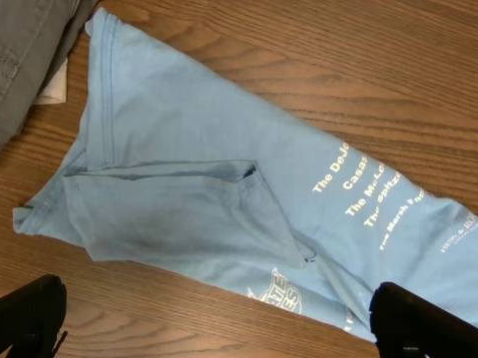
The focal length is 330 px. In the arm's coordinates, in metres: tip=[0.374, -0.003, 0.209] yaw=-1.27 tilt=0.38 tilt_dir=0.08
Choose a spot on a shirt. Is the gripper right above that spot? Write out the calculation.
Shirt: at (200, 198)
Spot straight below the gripper: (200, 196)
Offset right in the image ~ -0.001 m
Offset up in the image ~ -0.003 m
Image right, in the arm's axes = (cos(yaw), sin(yaw)) = (cos(-1.27), sin(-1.27)) = (0.296, -0.955)
Image up, in the arm's axes = (-sin(yaw), cos(yaw)) = (0.955, 0.296)
Move = offset right * image right + offset up * image up = -0.001 * (0.296, -0.955) + (-0.003) * (0.955, 0.296) = (-0.003, 0.000) m
New position = tip + move = (0.374, -0.003) + (-0.003, 0.000) = (0.371, -0.003) m
Length of the move = sqrt((-0.003)**2 + 0.000**2) = 0.003 m
Lined up (within 0.02 m)? 0.003 < 0.02, so yes
